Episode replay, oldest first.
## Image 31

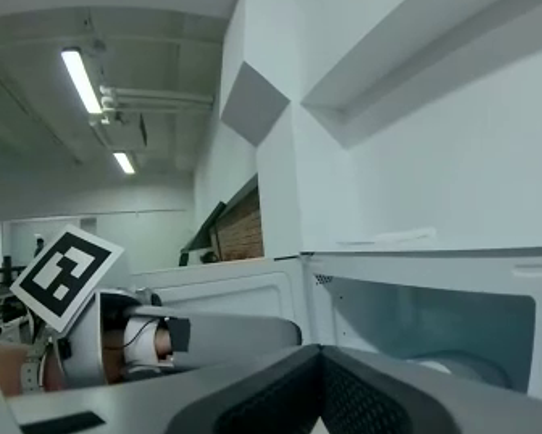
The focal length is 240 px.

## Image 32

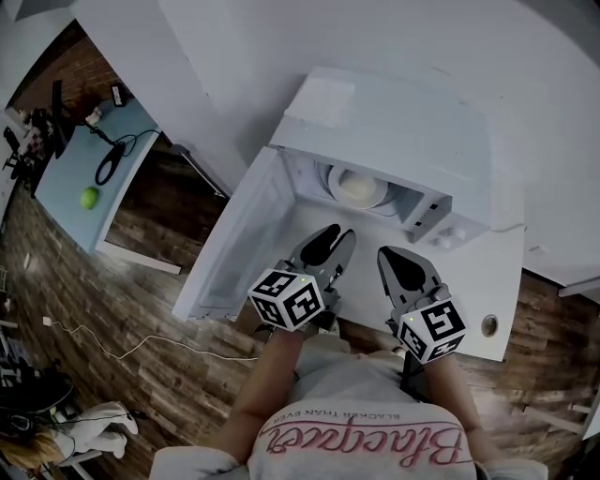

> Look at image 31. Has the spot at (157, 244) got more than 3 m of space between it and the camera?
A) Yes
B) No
A
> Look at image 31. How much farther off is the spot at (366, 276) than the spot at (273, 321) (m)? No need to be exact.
0.1 m.
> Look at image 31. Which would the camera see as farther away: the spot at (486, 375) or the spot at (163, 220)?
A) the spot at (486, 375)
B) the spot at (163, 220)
B
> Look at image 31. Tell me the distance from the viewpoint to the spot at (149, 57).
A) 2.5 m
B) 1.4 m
A
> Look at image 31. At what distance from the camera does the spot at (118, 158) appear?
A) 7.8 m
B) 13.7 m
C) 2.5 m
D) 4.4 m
D
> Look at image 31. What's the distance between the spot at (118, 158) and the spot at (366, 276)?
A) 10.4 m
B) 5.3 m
B
